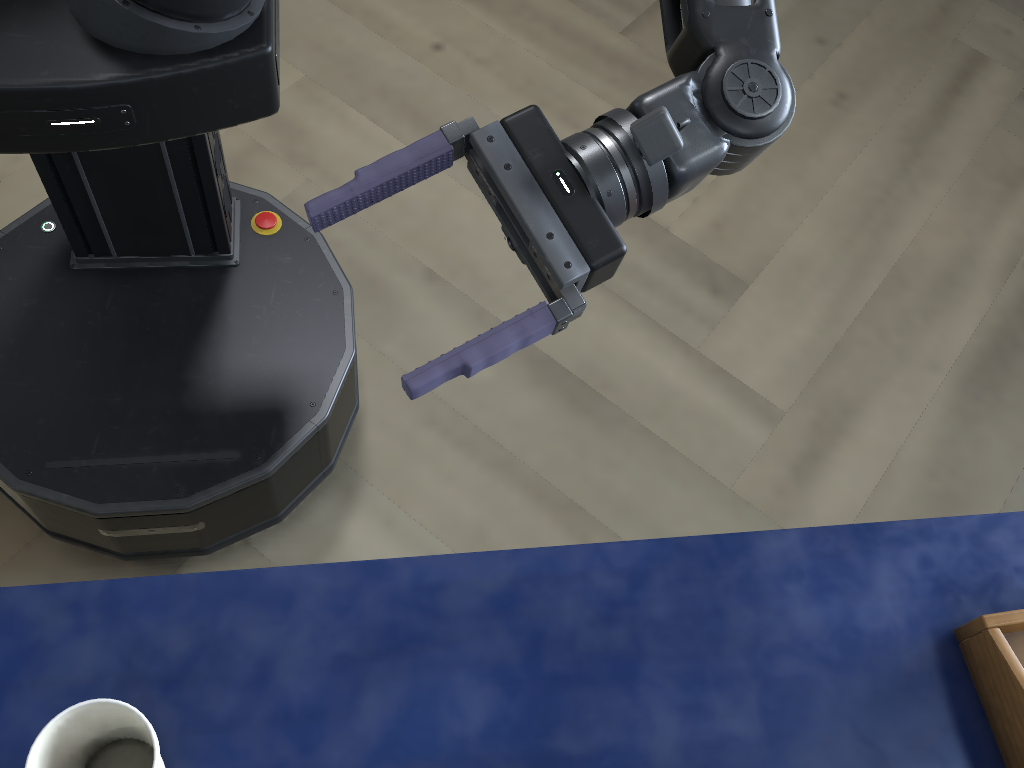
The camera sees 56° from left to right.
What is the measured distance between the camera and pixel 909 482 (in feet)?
5.650

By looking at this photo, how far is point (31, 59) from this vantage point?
31.16 inches

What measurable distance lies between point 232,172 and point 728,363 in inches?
40.31

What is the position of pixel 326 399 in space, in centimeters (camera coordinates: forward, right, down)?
(138.2, -26.7, 2.2)

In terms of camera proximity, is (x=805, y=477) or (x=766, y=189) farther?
(x=766, y=189)

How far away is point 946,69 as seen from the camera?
2282mm

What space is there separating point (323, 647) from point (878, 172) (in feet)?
5.849

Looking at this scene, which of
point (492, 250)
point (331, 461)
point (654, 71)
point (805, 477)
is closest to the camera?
point (331, 461)

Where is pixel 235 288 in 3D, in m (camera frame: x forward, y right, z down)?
(1.453, -0.418, -0.144)

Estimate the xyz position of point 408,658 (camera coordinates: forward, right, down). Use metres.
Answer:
(0.728, -0.078, 0.208)

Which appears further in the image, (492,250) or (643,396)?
(492,250)

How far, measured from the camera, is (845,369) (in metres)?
1.825

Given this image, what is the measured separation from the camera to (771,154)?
2.076 metres

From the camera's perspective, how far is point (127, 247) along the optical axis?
4.644 feet

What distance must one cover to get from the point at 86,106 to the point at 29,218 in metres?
0.764

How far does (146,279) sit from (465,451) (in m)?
0.579

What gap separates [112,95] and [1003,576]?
85.7cm

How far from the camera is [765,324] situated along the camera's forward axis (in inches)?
72.95

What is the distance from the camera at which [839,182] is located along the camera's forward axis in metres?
2.060

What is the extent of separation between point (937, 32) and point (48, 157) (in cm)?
205.3

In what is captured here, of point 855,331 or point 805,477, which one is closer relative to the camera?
point 805,477

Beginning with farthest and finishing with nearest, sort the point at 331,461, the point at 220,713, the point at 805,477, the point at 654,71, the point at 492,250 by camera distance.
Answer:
the point at 654,71 → the point at 492,250 → the point at 805,477 → the point at 331,461 → the point at 220,713

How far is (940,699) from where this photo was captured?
76.3 centimetres
